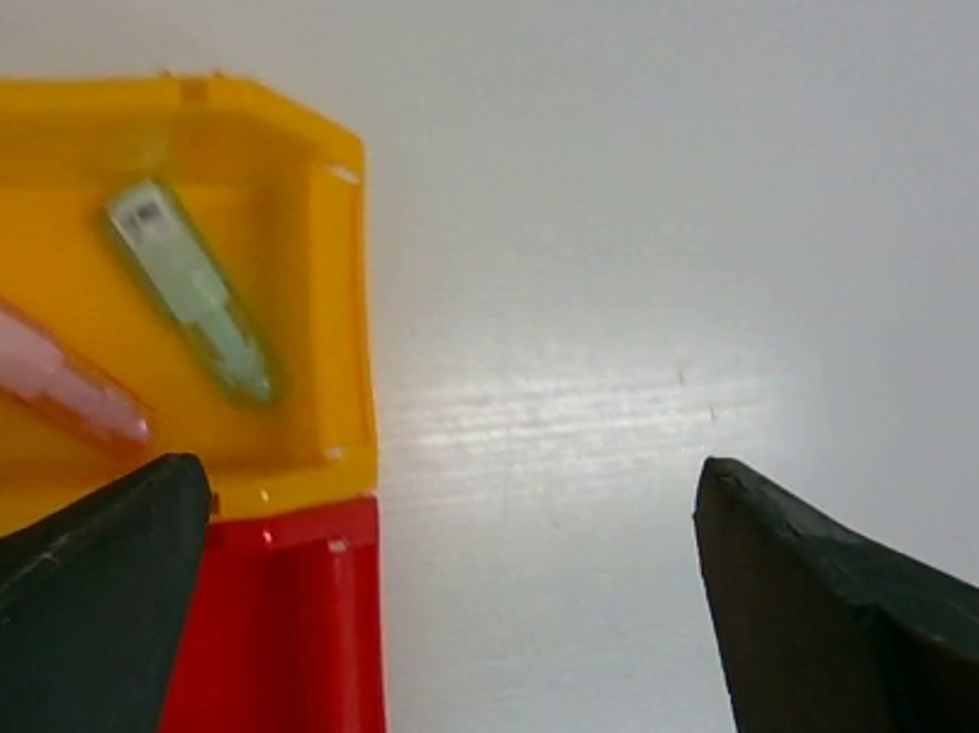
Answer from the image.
The green capsule located at x=188, y=291, length end to end? No need to be exact.

0.08 m

Can you tell how far the red bin located at x=271, y=726 is from the camera? No need to be exact.

0.33 m

What gripper opening do I need for the green capsule located at x=188, y=291? No need to be exact.

0.02 m

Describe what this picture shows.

Two dark gripper fingers reach over a pale, shiny surface, with a yellow-orange bin holding long green and pink items and an adjoining red bin on the left.

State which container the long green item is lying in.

The long green item is in the yellow-orange bin.

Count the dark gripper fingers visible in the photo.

There are two dark gripper fingers.

